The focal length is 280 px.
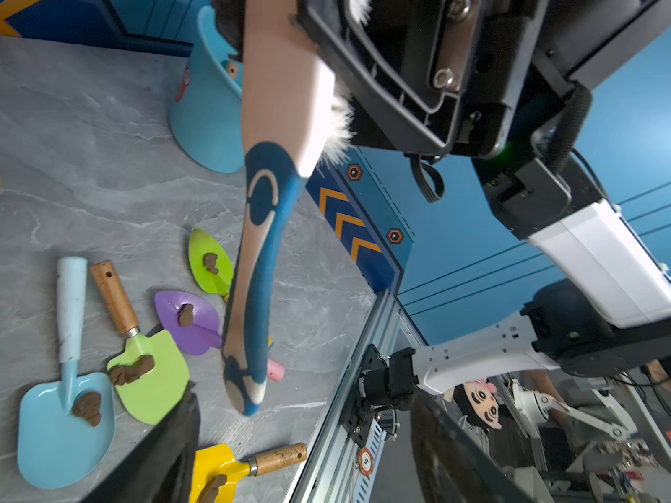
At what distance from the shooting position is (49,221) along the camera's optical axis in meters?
0.299

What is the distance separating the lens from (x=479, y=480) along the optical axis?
6.6 cm

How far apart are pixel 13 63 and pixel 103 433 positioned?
453mm

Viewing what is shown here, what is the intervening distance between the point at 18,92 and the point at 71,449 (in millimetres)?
409

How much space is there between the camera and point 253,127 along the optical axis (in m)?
0.093

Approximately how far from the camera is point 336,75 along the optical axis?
0.087 meters

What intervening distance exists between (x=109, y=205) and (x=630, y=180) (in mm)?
879

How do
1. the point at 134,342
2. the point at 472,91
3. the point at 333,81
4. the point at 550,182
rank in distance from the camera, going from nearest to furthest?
1. the point at 333,81
2. the point at 472,91
3. the point at 550,182
4. the point at 134,342

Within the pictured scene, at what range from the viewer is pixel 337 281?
2.264ft

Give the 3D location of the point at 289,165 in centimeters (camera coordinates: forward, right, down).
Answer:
(9.0, -1.5, -2.6)

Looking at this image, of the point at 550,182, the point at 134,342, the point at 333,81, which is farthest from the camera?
the point at 134,342

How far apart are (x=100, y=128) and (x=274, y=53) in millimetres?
462

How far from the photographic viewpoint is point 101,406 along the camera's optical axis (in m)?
0.271

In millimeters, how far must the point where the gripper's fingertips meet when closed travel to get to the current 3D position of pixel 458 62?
123

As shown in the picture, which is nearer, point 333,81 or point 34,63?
point 333,81

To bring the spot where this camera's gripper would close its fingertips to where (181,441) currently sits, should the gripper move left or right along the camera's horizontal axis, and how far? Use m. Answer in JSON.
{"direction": "left", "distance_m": 0.035}

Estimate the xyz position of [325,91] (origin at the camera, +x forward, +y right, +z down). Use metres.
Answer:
(0.085, -0.003, -0.045)

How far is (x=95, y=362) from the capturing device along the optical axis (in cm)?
28.7

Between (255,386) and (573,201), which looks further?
(573,201)

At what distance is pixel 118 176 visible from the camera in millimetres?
380

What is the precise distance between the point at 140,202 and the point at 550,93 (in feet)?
1.531

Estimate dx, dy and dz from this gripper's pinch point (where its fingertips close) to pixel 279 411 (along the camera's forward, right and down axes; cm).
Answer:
(34.1, -8.0, 18.5)

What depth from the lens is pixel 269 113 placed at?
0.090 meters

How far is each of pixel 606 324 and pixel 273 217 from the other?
1.328 feet

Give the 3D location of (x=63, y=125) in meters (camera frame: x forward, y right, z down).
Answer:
(0.347, -0.372, -0.161)

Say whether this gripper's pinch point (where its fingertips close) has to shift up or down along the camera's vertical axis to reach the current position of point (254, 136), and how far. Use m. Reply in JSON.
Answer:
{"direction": "up", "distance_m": 0.086}

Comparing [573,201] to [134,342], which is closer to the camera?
[573,201]
